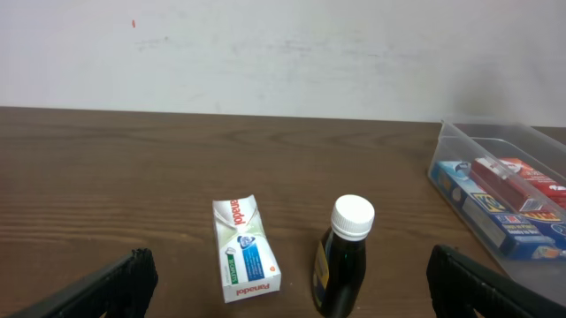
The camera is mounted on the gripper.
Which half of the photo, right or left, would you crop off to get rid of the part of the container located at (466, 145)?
right

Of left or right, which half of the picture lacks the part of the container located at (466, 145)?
left

